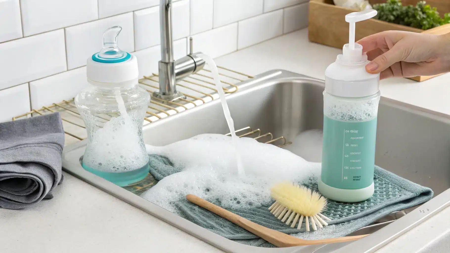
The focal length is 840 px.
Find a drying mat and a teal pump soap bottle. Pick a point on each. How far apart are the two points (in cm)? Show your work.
Drying mat: at (339, 213), depth: about 103.1 cm
Teal pump soap bottle: at (349, 122), depth: about 101.7 cm
Gap in the image plane: about 11.1 cm
Depth gap = 103.1 - 101.7 = 1.4 cm
Total distance = sqrt(gap in the image plane^2 + depth gap^2) = sqrt(11.1^2 + 1.4^2) = 11.2 cm
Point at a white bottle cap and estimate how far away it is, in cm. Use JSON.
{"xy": [352, 66], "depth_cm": 98.7}
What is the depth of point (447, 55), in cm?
112.5
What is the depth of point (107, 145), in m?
1.048
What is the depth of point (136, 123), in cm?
107.2
